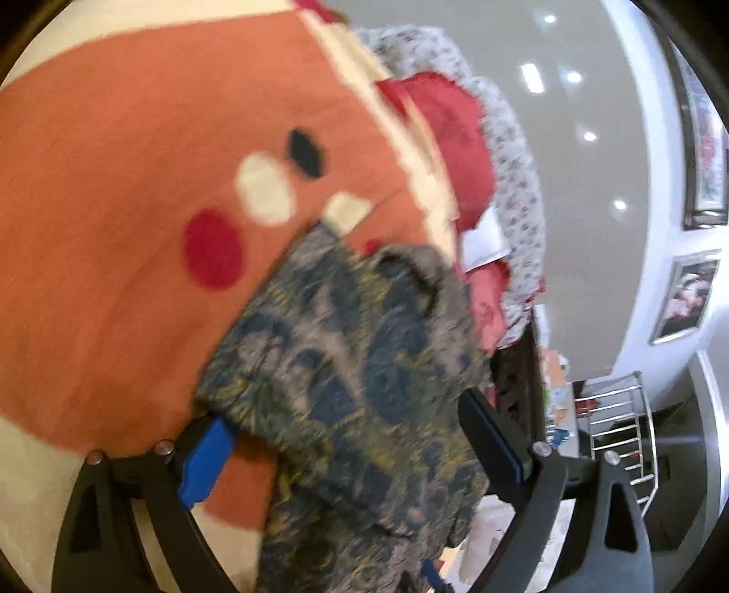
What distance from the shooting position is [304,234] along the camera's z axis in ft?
0.353

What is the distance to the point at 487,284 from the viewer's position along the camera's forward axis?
880 millimetres

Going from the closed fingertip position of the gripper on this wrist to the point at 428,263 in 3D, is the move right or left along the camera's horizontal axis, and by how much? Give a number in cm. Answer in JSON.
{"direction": "right", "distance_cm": 4.7}

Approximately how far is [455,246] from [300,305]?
0.850 ft

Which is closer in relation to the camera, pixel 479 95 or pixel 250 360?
pixel 250 360

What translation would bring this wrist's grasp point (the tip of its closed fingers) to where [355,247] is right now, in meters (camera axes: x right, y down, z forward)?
(0.002, -0.067, 0.008)

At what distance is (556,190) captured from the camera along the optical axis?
0.924 metres

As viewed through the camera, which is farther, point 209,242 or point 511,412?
point 511,412

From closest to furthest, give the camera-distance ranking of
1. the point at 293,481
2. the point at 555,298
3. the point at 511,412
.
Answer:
the point at 293,481
the point at 511,412
the point at 555,298

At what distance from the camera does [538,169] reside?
35.11 inches

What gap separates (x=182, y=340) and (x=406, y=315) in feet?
0.365

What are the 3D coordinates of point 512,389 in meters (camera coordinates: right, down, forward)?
(0.793, 0.388, 1.181)

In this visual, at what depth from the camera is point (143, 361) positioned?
0.055m

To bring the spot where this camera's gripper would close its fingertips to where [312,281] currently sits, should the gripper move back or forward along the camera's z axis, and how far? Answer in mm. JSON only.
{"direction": "back", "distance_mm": 25}

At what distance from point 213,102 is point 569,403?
97.10 inches

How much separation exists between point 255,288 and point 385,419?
8.2 centimetres

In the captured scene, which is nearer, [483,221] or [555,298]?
[483,221]

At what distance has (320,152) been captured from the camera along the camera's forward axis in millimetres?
119

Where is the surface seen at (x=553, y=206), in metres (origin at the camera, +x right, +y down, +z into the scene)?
(0.938, -0.488, 0.981)

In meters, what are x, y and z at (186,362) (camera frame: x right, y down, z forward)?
(-0.045, 0.014, 0.065)

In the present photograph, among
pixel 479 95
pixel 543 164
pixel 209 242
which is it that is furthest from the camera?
pixel 543 164

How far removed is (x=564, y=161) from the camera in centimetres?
81.4

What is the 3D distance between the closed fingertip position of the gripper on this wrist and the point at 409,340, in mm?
40

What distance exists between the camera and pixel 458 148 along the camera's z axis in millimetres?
519

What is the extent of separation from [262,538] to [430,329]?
142 millimetres

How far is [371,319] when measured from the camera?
128 mm

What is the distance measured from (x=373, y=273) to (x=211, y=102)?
0.106 metres
